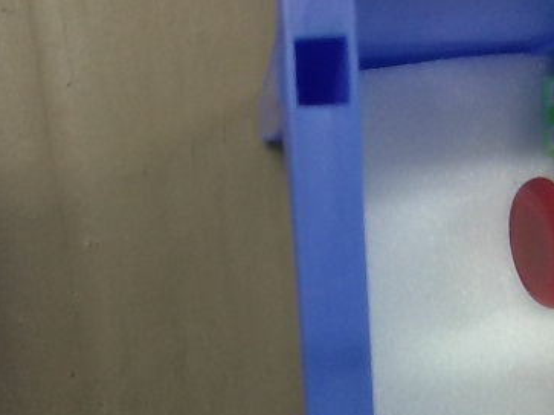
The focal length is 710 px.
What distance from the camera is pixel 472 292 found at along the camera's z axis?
0.811 feet

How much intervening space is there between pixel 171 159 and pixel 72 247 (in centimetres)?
4.6

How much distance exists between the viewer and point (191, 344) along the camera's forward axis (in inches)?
9.83

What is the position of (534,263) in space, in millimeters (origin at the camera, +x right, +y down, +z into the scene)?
(86, 19, 233)

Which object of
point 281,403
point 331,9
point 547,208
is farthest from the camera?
point 281,403

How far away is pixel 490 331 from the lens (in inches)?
9.76

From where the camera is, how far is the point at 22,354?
0.247 metres

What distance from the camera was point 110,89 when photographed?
0.800 feet

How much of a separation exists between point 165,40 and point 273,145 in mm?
50

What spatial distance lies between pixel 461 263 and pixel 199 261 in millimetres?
93

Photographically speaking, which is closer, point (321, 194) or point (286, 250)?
point (321, 194)

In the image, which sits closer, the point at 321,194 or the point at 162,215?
the point at 321,194

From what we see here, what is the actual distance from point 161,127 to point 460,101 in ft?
0.337

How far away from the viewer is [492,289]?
24.8 cm

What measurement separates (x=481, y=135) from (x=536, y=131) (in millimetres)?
19

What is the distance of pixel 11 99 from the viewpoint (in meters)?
0.242

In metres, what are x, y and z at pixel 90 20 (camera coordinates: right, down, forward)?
(-0.062, -0.062, 0.242)

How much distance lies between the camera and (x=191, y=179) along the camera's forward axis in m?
0.247

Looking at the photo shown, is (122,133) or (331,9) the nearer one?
(331,9)

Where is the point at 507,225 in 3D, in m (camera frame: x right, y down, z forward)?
(0.081, 0.006, 0.248)

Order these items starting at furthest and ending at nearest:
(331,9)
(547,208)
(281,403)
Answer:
(281,403) → (547,208) → (331,9)

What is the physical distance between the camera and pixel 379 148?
9.62 inches

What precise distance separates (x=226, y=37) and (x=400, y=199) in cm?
8.1
